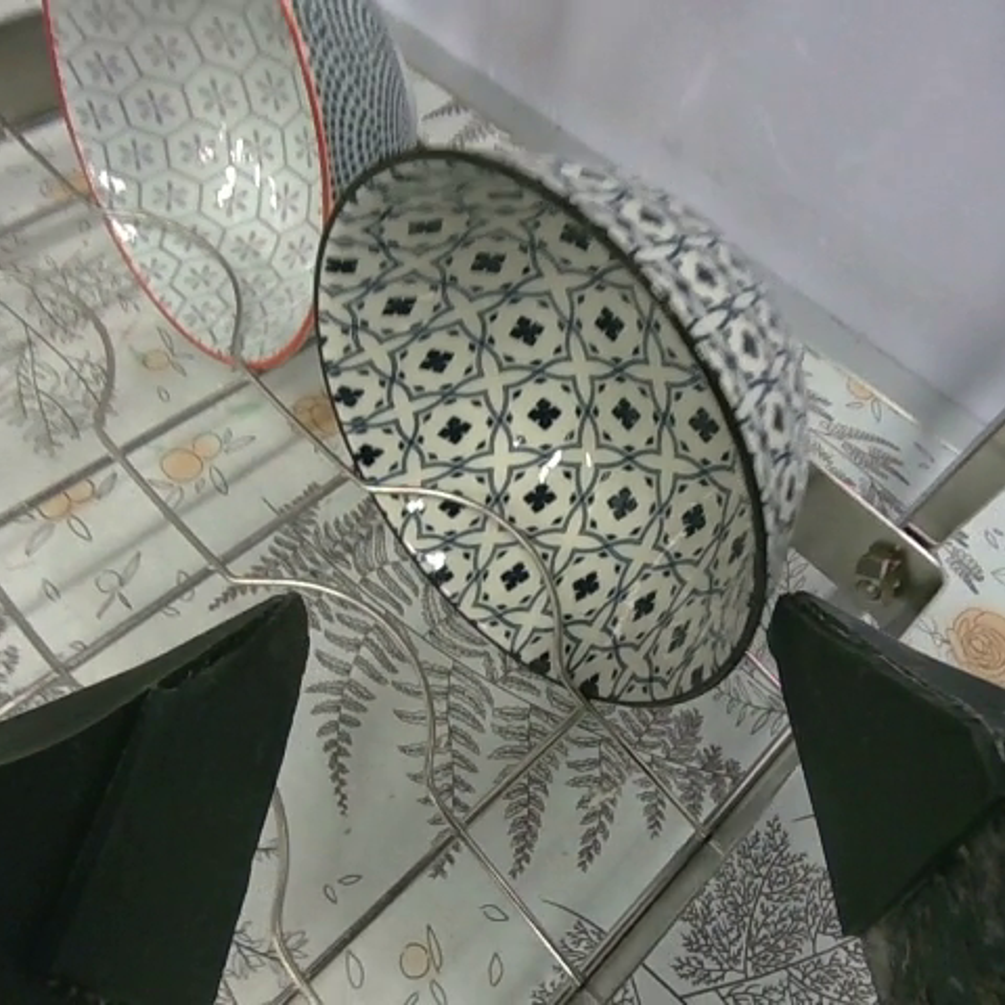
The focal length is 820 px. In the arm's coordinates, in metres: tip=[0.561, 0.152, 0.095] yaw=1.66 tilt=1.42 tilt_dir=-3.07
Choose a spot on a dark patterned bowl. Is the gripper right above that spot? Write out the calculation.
Dark patterned bowl: pixel (551, 350)
Where the gripper would land: (496, 744)
Error right in the picture ~ 0.005 m
Error up in the picture ~ 0.080 m
Picture right, in the arm's axes = (cos(yaw), sin(yaw)) = (cos(1.66), sin(1.66)) = (-0.089, 0.996)
Picture up, in the arm's axes = (-sin(yaw), cos(yaw)) = (-0.996, -0.089)
Move = error right * picture right + error up * picture up = 0.005 * (-0.089, 0.996) + 0.080 * (-0.996, -0.089) = (-0.080, -0.002) m
New position = tip + move = (0.561, 0.152) + (-0.080, -0.002) = (0.481, 0.150) m
Length of the move = sqrt((-0.080)**2 + (-0.002)**2) = 0.080 m
Lined up (within 0.02 m)? 0.080 >= 0.02, so no
